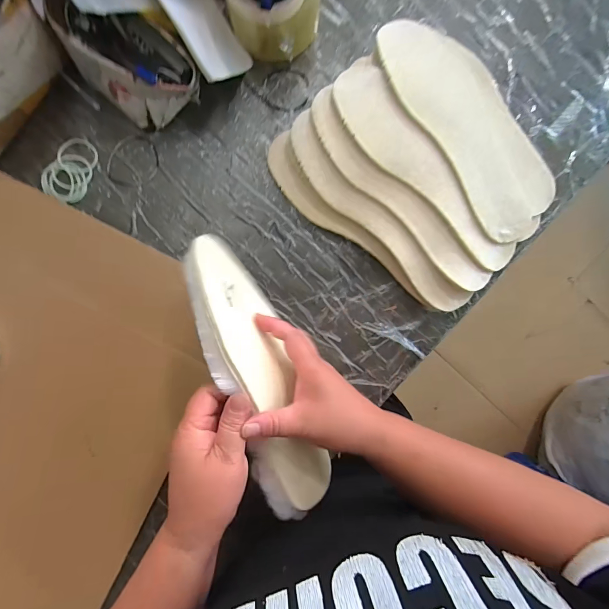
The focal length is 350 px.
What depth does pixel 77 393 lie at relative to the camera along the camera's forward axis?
47.3 centimetres

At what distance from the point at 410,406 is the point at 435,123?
1.056 m

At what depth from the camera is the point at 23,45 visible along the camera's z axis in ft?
1.117

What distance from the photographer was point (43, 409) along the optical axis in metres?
0.443

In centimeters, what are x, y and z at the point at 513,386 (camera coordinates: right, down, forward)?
(78.7, 31.0, 131.8)

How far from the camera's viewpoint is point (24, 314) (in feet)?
1.402

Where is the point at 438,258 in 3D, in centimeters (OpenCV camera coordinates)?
(15.0, -5.1, 39.0)

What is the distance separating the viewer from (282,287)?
0.419 meters

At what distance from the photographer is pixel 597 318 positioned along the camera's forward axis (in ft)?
3.946

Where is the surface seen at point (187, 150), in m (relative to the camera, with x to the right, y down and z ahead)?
(-0.139, -0.183, 0.414)

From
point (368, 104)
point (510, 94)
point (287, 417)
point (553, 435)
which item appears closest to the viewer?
point (287, 417)

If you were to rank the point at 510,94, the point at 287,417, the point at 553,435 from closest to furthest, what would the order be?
1. the point at 287,417
2. the point at 510,94
3. the point at 553,435

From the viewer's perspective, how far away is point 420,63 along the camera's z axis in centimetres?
38.4

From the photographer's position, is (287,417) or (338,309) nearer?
(287,417)

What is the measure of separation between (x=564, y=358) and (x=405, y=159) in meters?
1.200

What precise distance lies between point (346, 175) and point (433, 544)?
34.4 cm

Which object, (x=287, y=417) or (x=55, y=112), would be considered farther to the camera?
(x=55, y=112)

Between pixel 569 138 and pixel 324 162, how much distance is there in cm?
29.9

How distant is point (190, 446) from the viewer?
26.8cm

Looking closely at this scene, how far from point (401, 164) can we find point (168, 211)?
27.4 cm

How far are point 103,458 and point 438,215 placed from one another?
0.538 meters

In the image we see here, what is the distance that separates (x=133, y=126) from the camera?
0.411 metres

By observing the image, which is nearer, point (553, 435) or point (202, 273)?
point (202, 273)
